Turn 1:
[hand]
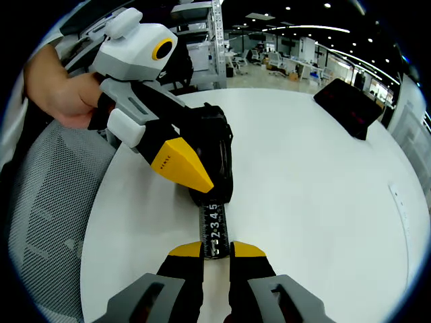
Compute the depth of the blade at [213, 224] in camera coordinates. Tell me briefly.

Close to 11.8 centimeters.

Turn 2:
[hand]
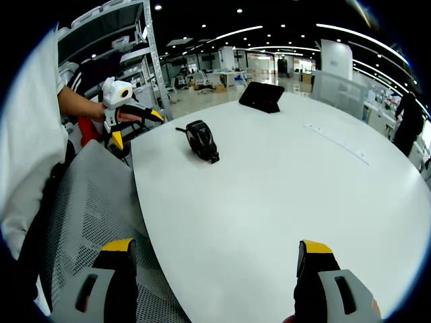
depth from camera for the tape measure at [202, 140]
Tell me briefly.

Estimated at 32.2 centimeters.

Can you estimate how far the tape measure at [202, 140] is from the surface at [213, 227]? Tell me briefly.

About 19.4 centimeters, straight-line.

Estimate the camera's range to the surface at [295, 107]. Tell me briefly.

Around 58.8 centimeters.

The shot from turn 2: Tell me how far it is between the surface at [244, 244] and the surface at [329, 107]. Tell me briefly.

Straight line: 92.8 centimeters.

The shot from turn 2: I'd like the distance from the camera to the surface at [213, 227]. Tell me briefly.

21.7 centimeters or so.

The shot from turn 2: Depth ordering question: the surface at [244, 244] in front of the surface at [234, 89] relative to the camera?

yep

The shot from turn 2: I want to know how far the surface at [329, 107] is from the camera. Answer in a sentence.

I'd say 61.2 centimeters.

